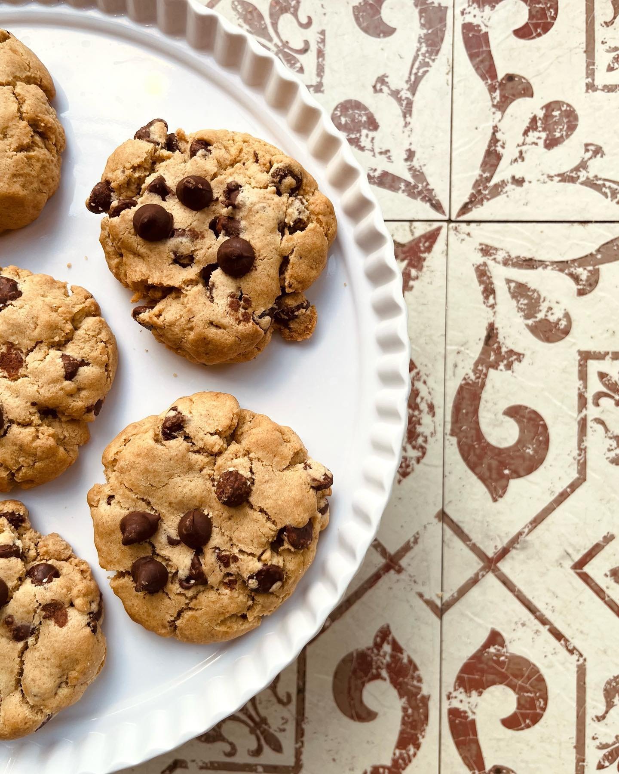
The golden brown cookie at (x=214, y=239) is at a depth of 316 millimetres.
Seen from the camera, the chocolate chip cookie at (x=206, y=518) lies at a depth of 310 millimetres.
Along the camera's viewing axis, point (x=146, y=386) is 332 millimetres out.
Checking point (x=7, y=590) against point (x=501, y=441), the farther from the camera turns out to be point (x=501, y=441).
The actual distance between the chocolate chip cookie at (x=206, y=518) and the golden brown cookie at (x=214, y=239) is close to 90 millimetres.
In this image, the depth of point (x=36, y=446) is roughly 314 millimetres.
